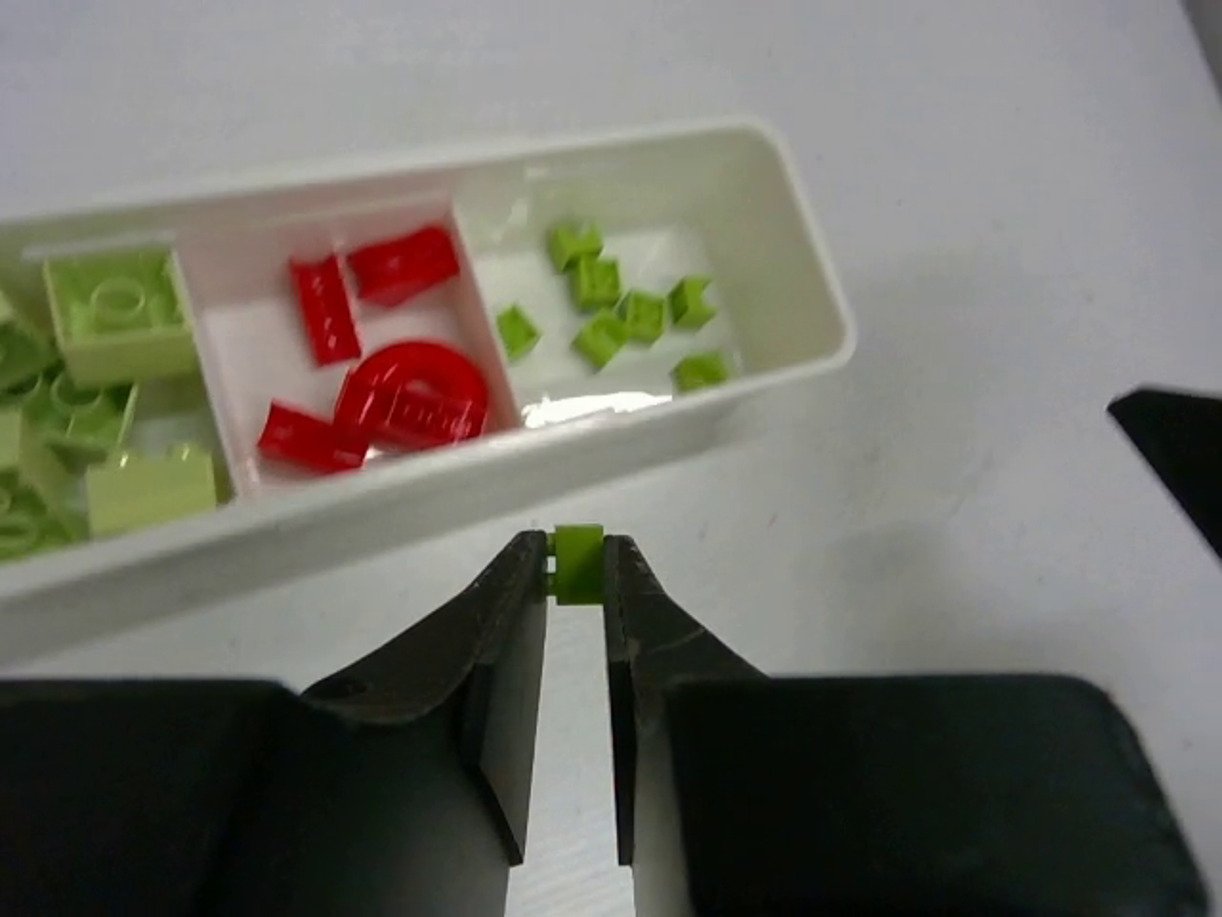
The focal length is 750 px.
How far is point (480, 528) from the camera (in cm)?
27.1
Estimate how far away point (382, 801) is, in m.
0.051
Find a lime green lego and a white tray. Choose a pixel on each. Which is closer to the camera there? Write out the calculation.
Lime green lego: at (121, 316), depth ≈ 20.5 cm
White tray: at (694, 199), depth ≈ 30.4 cm
Compare the depths: 20.5 < 30.4
Answer: lime green lego
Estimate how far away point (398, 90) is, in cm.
29.6
